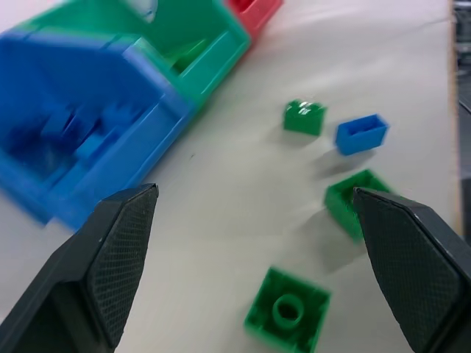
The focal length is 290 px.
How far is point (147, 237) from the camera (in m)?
0.092
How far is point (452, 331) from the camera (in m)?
0.060
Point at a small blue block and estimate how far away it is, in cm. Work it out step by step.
Location: (358, 135)
Edges: (335, 142), (388, 127)
Size in pixels = √((388 - 335)² + (142 - 127)²) = 55 px
Actual size ≈ 3.8 cm
Distance from the camera = focal length × actual size / size in pixels = 290 × 3.8 / 55 = 20.0 cm
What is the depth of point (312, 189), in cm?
20.5
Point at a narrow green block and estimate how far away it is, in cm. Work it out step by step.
Location: (303, 115)
Edges: (285, 113), (322, 120)
Size in pixels = √((322 - 285)² + (120 - 113)²) = 38 px
Actual size ≈ 3.0 cm
Distance from the camera = focal length × actual size / size in pixels = 290 × 3.0 / 38 = 22.9 cm
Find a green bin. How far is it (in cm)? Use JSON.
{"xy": [193, 40], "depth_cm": 31.2}
